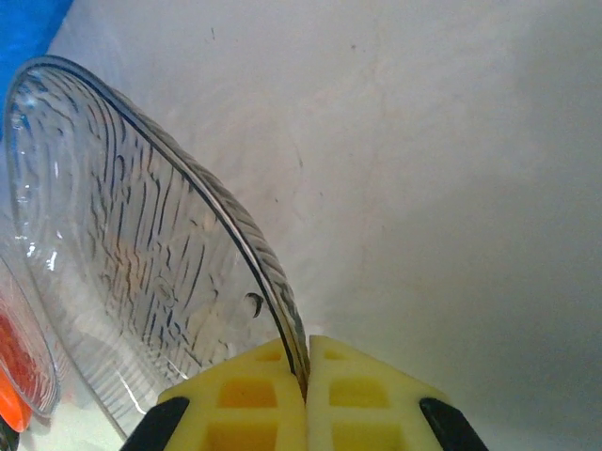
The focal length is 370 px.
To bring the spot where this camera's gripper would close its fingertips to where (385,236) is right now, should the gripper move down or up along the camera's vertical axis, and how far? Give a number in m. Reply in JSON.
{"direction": "up", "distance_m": 0.031}

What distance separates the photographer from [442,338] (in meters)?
0.08

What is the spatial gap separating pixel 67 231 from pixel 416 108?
6.78 inches

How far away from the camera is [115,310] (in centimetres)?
16.9

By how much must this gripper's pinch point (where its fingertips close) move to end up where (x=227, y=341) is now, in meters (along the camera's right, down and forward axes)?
(-0.025, 0.004, 0.027)

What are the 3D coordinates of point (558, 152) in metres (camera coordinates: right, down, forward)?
(0.040, -0.011, 0.056)

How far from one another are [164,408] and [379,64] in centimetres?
7.0

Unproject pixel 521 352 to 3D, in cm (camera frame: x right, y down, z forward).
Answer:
(4.2, 2.4, 6.8)

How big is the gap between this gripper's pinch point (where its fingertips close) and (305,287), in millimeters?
18

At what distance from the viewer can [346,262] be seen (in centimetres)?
8.5

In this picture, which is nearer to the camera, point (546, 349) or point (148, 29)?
point (546, 349)

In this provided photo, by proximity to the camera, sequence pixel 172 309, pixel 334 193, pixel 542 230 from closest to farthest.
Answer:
1. pixel 542 230
2. pixel 334 193
3. pixel 172 309

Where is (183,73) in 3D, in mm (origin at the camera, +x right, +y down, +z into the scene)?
(-30, -40, 97)

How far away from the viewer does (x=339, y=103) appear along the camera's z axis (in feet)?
0.24

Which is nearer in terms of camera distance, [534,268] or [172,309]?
[534,268]

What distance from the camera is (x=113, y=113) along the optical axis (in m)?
0.12

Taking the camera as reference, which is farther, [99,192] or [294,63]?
[99,192]

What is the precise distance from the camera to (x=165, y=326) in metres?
0.14

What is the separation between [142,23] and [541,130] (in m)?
0.10

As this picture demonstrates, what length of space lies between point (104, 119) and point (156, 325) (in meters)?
0.08

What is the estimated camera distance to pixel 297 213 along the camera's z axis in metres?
0.09

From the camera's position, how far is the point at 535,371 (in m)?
0.07

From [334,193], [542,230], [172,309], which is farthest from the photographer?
[172,309]

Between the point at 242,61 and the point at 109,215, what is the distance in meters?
0.09

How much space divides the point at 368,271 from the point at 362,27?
0.161ft

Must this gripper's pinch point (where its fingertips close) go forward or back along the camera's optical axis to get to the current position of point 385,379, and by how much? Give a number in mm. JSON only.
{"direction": "back", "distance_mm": 24}

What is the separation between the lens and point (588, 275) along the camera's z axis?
0.06m
